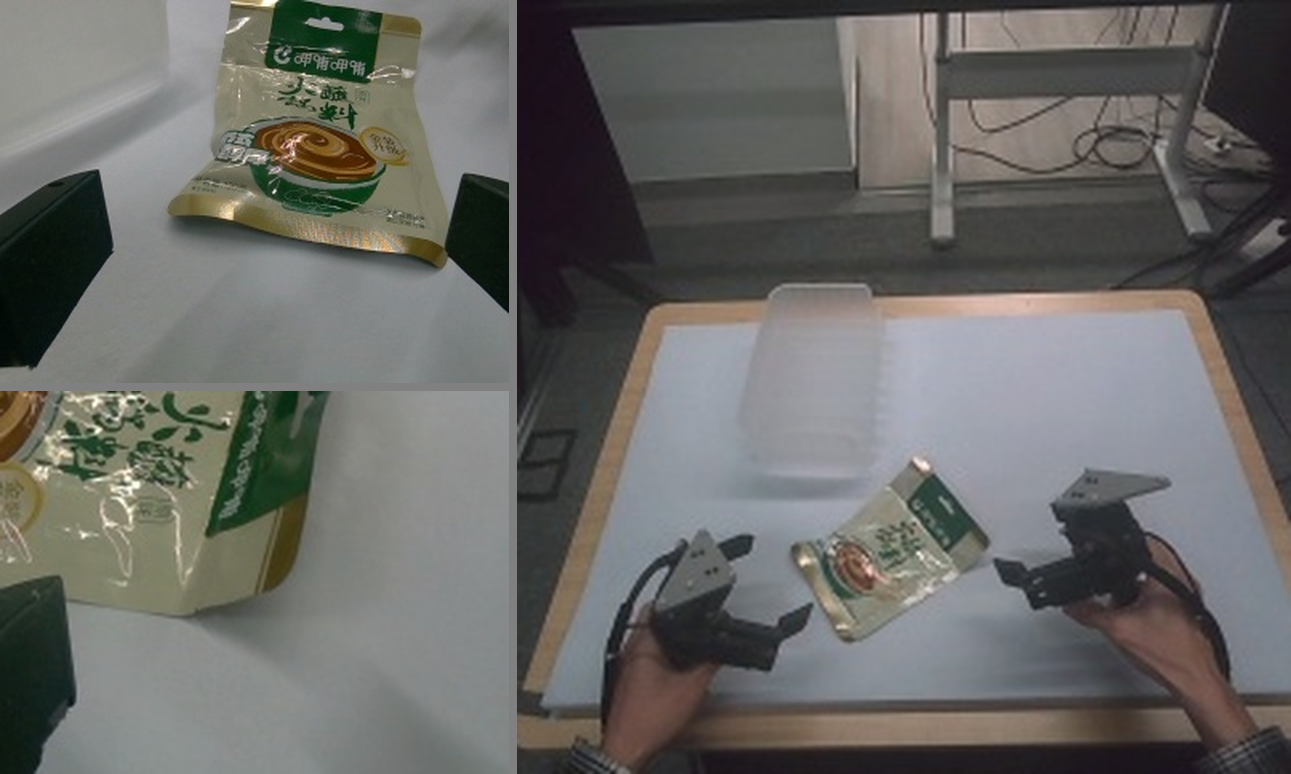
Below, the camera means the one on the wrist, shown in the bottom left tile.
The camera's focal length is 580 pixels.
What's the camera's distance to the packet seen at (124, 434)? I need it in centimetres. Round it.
21 centimetres.

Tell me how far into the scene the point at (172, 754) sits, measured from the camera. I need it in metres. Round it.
0.16 metres.

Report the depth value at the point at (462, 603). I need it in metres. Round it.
0.16 metres.

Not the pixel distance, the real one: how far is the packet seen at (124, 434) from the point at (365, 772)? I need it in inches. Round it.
6 inches.

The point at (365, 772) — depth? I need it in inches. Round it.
6 inches.

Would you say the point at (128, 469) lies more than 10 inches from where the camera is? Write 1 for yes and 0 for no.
0

